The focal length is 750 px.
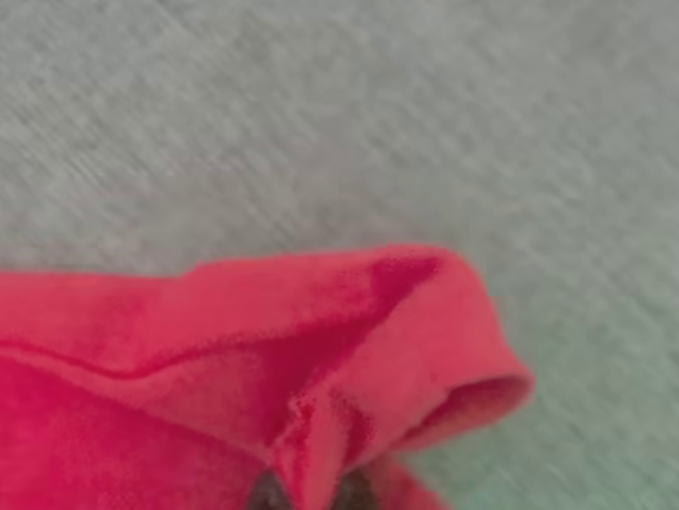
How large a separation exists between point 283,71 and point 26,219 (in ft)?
0.174

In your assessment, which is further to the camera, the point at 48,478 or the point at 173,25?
the point at 173,25

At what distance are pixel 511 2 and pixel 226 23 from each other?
0.054m

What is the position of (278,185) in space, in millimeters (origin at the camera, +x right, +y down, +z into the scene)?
(-11, -12, 136)

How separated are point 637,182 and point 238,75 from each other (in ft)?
0.252

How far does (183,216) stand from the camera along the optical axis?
13.3cm

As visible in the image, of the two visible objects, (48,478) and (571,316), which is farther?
(571,316)

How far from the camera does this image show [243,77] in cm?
14.0

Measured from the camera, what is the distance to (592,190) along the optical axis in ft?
0.477

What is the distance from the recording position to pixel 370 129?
0.464 ft

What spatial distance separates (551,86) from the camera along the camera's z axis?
0.149 meters

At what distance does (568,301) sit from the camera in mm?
140

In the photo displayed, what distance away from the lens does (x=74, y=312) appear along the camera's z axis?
11.2cm

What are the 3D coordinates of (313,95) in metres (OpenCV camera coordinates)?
(-0.005, -0.029, 0.141)

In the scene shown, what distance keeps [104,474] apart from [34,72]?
73 mm

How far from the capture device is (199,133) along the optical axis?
0.447 ft

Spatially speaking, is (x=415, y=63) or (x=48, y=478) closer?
(x=48, y=478)
